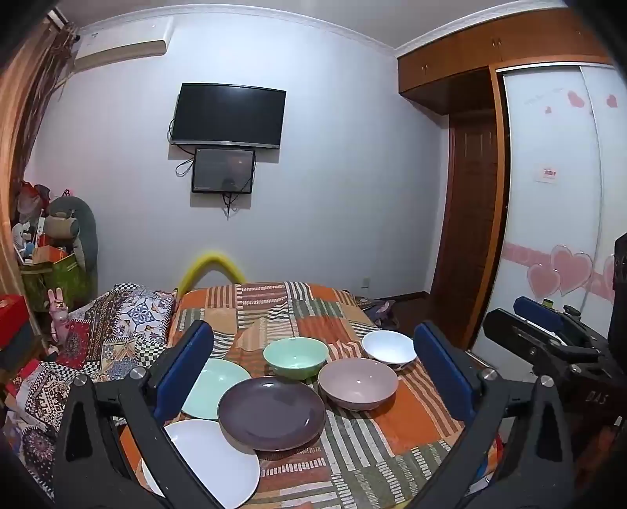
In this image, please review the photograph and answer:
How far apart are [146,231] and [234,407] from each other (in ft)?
4.555

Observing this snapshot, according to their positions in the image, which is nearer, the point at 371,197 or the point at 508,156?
the point at 508,156

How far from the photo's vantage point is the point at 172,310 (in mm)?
772

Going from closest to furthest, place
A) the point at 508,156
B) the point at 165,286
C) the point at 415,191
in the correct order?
the point at 508,156, the point at 165,286, the point at 415,191

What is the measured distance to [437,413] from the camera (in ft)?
1.136

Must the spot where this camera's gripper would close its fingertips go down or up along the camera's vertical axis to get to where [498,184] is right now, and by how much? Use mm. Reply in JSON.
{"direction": "up", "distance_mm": 429}

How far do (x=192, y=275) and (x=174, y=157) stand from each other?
2.585 ft

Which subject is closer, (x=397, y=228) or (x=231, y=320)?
(x=231, y=320)

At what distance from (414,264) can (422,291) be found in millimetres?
380

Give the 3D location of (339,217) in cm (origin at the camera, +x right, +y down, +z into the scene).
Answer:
(19.2, -26.8, 180.4)

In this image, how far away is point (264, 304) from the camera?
0.860m

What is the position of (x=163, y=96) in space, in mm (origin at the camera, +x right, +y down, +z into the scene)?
(-985, -1021, 1090)

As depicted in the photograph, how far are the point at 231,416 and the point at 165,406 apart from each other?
1.189ft

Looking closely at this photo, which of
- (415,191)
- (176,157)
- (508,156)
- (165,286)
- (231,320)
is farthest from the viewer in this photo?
(415,191)

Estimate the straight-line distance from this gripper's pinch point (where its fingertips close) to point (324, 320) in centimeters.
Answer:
65.5

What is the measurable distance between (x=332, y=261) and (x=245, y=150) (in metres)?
1.045

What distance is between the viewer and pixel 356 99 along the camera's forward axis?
1.607 m

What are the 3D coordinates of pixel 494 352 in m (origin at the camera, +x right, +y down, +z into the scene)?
(1.105, 0.611, 1.080)

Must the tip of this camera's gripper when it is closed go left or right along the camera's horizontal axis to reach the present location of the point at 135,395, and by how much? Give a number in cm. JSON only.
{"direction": "left", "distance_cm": 5.9}

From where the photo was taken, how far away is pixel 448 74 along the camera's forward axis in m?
1.188

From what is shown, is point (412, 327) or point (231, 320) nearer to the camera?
point (231, 320)

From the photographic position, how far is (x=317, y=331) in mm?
691

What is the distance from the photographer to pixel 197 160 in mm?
1250

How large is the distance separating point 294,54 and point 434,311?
8.393 ft

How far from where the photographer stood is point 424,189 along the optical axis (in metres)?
2.091

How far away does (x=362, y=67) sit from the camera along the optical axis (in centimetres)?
154.5

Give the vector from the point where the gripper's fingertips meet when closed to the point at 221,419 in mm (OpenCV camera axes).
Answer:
(-156, 245, 180)
